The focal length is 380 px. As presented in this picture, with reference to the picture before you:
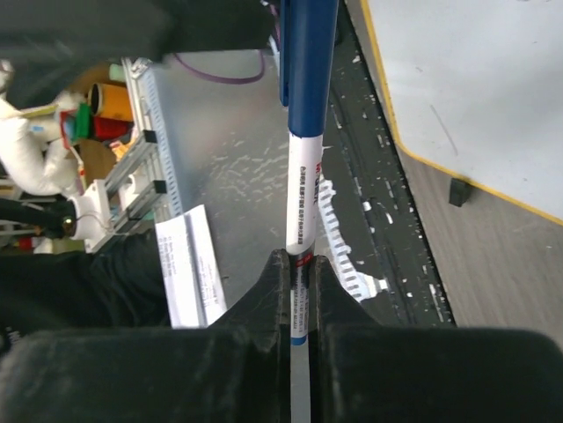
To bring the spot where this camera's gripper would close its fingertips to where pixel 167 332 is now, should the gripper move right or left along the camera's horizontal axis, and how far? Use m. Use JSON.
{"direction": "left", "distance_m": 0.019}

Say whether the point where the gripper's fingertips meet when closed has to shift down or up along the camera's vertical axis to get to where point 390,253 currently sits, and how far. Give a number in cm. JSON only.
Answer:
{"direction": "down", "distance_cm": 2.9}

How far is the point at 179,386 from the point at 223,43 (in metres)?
0.13

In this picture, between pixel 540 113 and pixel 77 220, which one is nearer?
pixel 540 113

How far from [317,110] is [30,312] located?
96.2cm

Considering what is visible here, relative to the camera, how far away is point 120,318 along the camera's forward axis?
1.05 metres

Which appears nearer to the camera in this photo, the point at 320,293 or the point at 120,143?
the point at 320,293

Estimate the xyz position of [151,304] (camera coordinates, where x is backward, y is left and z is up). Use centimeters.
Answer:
(-109.9, 36.2, -26.2)

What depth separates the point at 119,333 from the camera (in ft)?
0.12

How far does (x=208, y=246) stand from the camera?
0.69m

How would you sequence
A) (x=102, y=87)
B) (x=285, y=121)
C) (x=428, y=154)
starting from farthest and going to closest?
1. (x=102, y=87)
2. (x=285, y=121)
3. (x=428, y=154)

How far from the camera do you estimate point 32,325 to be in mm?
841

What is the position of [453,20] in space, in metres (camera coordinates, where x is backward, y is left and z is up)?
(-0.227, -0.107, 0.118)

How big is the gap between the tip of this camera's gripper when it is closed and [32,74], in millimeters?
132

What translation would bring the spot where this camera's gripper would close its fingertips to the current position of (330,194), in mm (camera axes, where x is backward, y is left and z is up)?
(-343, -55, 42)

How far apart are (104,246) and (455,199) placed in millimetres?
907

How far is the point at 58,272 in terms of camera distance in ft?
3.24

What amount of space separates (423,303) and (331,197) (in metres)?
0.17

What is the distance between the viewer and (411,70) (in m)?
0.29

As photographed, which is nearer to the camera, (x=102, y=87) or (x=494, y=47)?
(x=494, y=47)

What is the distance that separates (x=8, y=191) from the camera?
3282mm

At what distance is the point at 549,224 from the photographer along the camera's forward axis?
1.033 ft

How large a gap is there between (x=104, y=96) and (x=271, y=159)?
2501mm

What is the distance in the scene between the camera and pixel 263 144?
0.59m

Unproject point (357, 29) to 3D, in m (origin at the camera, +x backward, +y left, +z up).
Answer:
(-0.456, -0.093, 0.220)

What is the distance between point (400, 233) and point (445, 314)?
9.8cm

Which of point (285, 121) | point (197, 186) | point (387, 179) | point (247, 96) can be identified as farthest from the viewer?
point (197, 186)
